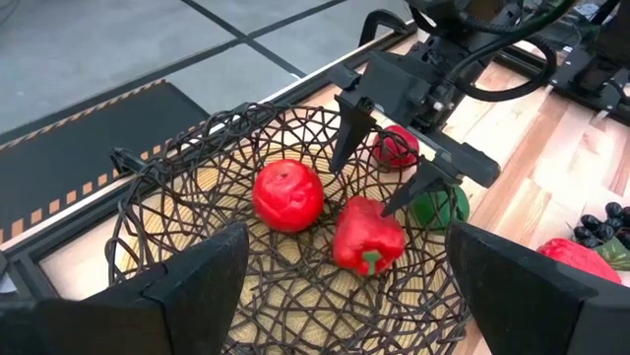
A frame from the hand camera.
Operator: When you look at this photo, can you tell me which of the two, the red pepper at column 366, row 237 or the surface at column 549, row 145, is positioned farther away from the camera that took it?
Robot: the surface at column 549, row 145
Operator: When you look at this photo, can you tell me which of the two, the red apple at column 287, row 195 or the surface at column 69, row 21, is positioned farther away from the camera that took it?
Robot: the surface at column 69, row 21
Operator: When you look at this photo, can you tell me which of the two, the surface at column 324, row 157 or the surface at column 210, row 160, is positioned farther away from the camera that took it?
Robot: the surface at column 324, row 157
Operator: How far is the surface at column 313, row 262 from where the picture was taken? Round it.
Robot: 36 cm
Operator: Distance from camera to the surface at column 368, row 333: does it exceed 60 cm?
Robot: no
